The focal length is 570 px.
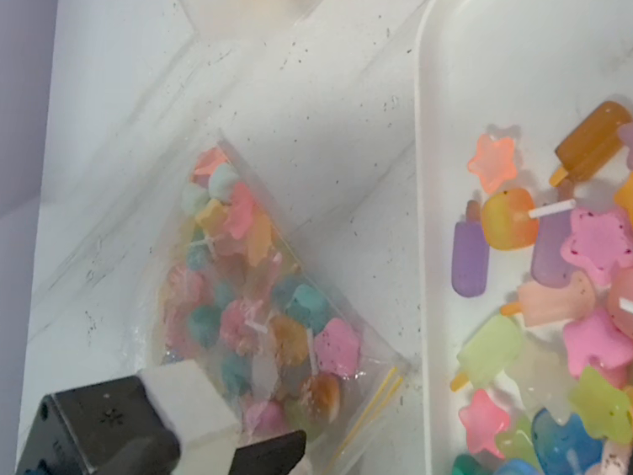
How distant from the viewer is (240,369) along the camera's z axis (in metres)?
0.32

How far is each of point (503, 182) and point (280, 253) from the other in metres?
0.14

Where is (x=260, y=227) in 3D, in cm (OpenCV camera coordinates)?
(-2.9, -0.7, 32.7)

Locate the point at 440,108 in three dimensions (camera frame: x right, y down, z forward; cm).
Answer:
(5.4, -5.2, 23.4)

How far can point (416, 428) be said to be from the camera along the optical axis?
0.833 feet

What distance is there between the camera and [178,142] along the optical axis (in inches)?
16.74

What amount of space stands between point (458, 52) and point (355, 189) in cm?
8.4

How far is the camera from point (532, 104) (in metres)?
0.20

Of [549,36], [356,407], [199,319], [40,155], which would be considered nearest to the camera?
[549,36]

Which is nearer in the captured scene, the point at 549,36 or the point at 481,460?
the point at 549,36

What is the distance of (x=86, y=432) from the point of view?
15.7 centimetres

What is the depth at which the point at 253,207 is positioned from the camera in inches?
13.24

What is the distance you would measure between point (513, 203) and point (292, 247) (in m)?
0.14

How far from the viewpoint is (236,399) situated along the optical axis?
1.075ft

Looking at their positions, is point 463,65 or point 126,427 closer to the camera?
point 126,427

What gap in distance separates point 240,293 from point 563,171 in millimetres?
193

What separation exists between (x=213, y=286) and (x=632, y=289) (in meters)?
0.24

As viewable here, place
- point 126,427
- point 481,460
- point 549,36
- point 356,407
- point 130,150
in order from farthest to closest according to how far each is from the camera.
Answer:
point 130,150
point 356,407
point 481,460
point 549,36
point 126,427

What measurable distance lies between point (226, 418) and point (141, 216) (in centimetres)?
31.4

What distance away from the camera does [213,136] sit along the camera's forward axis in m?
0.39

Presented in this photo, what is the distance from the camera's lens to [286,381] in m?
0.30

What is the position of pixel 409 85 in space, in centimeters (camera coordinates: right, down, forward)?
(4.4, -6.6, 25.4)

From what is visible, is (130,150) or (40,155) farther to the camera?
(40,155)
